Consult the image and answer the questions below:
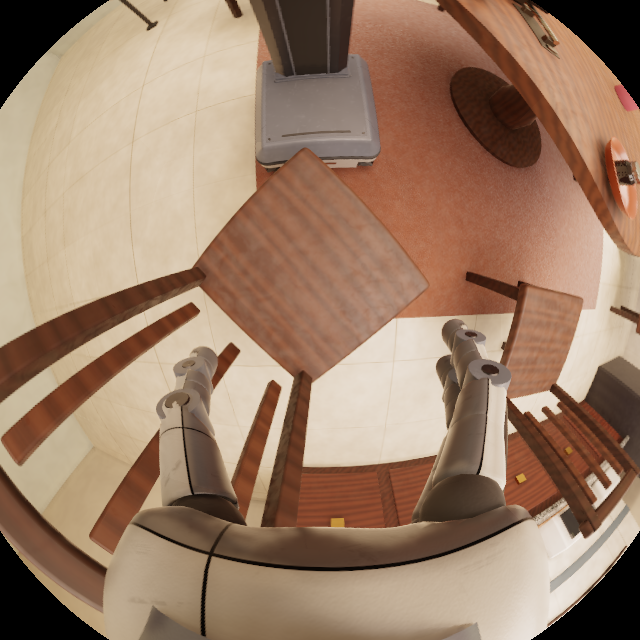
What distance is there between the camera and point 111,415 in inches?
62.27

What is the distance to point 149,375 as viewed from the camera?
133.3 centimetres

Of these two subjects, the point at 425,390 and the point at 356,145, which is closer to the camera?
the point at 356,145

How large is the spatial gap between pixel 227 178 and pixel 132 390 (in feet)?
5.752

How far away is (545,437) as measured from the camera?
18.04 inches

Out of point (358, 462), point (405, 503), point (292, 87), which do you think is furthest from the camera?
point (358, 462)

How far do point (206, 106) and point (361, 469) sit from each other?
2.584 m

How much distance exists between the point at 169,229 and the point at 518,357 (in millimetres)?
1745

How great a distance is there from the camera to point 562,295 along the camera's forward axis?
0.565m

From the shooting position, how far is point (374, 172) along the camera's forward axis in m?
0.884

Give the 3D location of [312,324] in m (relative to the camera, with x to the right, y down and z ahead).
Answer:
(-0.021, 0.012, 0.640)

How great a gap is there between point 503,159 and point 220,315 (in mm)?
1799

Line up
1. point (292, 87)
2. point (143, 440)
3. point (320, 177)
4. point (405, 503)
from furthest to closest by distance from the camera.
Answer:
point (143, 440)
point (405, 503)
point (292, 87)
point (320, 177)

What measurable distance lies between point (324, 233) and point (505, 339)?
136.3 cm

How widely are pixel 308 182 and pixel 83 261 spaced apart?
1.851 meters

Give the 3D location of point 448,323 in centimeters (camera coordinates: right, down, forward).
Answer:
(7.1, 0.2, 11.5)

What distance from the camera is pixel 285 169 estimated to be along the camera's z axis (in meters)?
0.501

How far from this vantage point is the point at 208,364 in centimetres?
11.5

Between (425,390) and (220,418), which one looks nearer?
(425,390)

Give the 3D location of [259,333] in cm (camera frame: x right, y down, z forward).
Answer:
(-17.6, 3.9, 65.5)

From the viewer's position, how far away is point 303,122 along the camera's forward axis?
609mm

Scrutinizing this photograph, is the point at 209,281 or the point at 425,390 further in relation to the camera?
the point at 425,390

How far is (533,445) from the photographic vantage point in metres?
0.452
